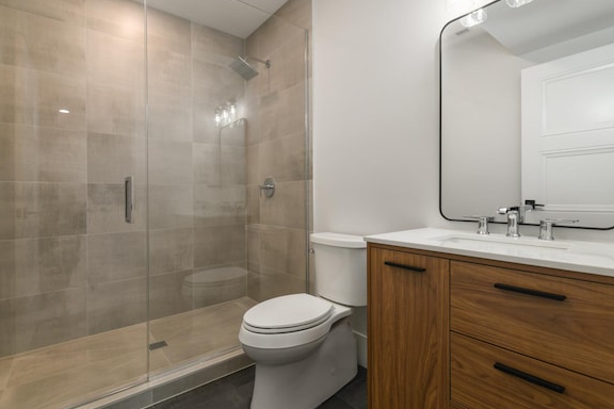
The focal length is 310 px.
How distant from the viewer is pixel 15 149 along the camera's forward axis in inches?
74.5

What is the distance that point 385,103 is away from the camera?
175cm

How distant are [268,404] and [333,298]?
59cm

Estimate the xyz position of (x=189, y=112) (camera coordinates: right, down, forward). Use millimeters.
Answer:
(-853, -667, 2191)

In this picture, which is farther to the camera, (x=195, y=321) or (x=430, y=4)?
(x=195, y=321)

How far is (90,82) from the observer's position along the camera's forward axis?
214 cm

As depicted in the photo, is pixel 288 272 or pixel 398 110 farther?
pixel 288 272

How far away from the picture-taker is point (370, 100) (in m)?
1.83

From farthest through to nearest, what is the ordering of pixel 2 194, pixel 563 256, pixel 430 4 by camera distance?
1. pixel 2 194
2. pixel 430 4
3. pixel 563 256

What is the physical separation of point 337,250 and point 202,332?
1122 millimetres

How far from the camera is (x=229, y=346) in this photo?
1.92 metres

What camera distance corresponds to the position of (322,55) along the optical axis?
2.15 meters

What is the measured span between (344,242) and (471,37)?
44.6 inches

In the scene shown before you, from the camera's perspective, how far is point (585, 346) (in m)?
0.76

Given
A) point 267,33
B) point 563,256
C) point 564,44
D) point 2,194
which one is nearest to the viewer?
point 563,256

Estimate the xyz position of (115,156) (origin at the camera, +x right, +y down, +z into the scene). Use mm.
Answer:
(-1433, -363, 2255)

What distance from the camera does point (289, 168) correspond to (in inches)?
89.9

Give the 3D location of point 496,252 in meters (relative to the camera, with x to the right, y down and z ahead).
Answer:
(0.55, 0.14, 0.91)

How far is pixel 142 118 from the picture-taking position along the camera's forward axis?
7.74 ft

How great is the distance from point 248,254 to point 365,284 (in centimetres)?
102

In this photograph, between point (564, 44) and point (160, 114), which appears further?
point (160, 114)

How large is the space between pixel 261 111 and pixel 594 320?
2.12 m

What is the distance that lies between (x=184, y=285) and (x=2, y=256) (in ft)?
3.60
